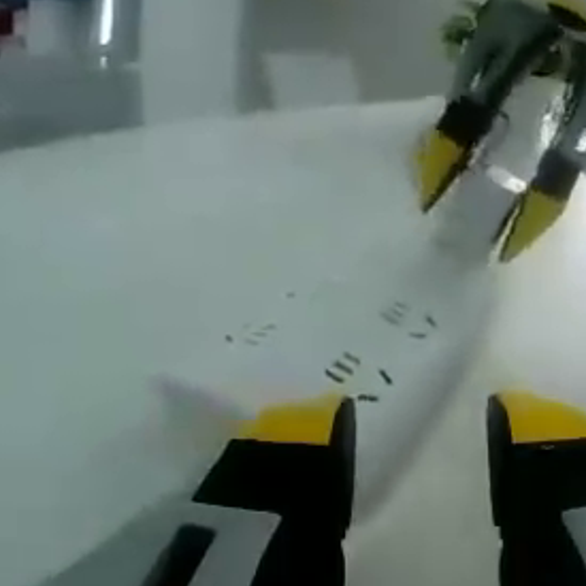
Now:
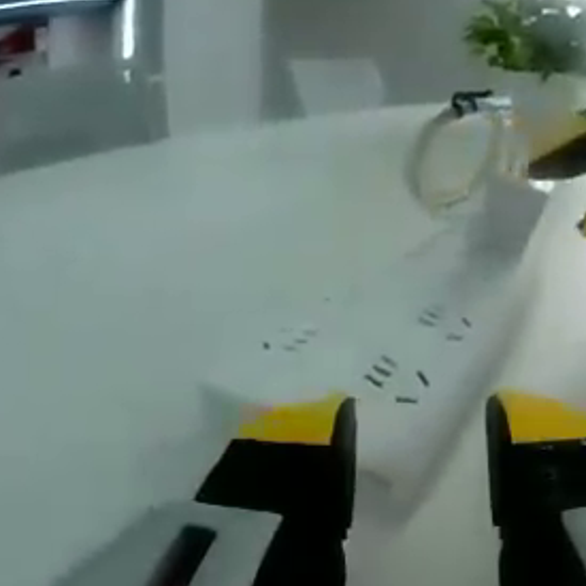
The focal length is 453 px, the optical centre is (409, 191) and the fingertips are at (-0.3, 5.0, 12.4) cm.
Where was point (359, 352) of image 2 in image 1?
[321, 348]
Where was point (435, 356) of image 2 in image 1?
[398, 354]
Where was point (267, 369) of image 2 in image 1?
[230, 364]
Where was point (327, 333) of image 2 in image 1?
[288, 328]
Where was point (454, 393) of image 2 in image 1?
[419, 391]
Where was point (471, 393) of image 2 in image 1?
[437, 392]
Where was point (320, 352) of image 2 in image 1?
[282, 347]
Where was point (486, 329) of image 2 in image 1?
[451, 327]
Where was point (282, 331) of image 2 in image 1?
[245, 326]
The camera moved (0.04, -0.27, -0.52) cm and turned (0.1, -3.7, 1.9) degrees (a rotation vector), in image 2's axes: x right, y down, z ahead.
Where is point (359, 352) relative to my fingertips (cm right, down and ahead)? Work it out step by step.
Match in image 1: (321, 348)
Lens distortion: small
Without the rotation = (321, 348) rotated by (-0.1, 3.7, -1.9) degrees = (356, 350)
Parallax in x = 356 - 359 = -3 px, too small to triangulate
Estimated depth ~ 17.3 cm
Right of the camera ~ -2.0 cm
Down from the camera ~ 6.5 cm
From the fingertips = (right, down, depth) - fingertips = (-2.0, 6.5, 17.3) - (-0.3, 5.0, 12.4) = (-1.7, 1.5, 4.9) cm
Between the fingers? no
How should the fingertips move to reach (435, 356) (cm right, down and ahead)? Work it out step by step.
Match in image 1: (398, 354)
Lens distortion: small
Without the rotation = (398, 354) rotated by (-0.1, 3.7, -1.9) degrees = (433, 355)
Parallax in x = 433 - 435 = -2 px, too small to triangulate
Estimated depth ~ 17.4 cm
Right of the camera ~ 1.0 cm
Down from the camera ~ 6.7 cm
From the fingertips = (right, down, depth) - fingertips = (1.0, 6.7, 17.4) - (-0.3, 5.0, 12.4) = (1.3, 1.7, 5.0) cm
Between the fingers? no
